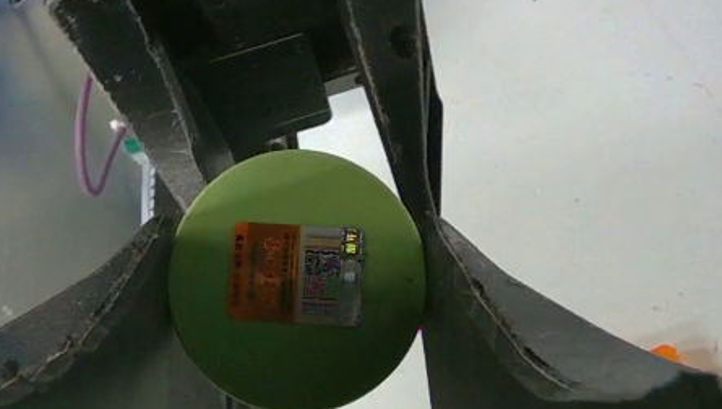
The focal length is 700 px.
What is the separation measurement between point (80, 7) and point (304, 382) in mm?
110

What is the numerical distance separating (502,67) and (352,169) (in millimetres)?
466

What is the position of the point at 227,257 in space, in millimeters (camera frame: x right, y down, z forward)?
(-25, 10, 131)

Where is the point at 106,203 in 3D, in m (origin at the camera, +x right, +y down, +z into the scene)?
(-0.228, -0.001, 0.608)

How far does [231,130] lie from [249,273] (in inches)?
4.84

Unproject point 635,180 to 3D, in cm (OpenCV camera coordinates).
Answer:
(19.1, -1.7, 50.5)

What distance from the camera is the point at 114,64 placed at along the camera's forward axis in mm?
178

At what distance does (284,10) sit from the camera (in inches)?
7.89

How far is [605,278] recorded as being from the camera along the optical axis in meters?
0.480

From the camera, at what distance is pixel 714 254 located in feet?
1.543

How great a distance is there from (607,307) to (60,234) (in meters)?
0.447

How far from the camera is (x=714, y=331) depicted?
1.477 feet

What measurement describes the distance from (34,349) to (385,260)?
6.9 cm

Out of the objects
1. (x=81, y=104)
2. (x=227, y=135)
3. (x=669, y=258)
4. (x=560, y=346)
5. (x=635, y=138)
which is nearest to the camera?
(x=560, y=346)

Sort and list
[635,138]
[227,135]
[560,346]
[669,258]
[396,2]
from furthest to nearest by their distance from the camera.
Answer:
[635,138], [669,258], [227,135], [396,2], [560,346]

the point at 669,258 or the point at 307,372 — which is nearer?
the point at 307,372

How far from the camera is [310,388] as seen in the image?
119 mm

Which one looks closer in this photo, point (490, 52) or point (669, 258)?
point (669, 258)

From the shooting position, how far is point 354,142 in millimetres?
575

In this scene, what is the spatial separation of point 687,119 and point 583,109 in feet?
0.231

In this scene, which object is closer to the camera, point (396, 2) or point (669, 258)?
point (396, 2)

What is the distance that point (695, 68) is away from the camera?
0.532 metres

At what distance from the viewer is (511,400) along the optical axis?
1.38 inches
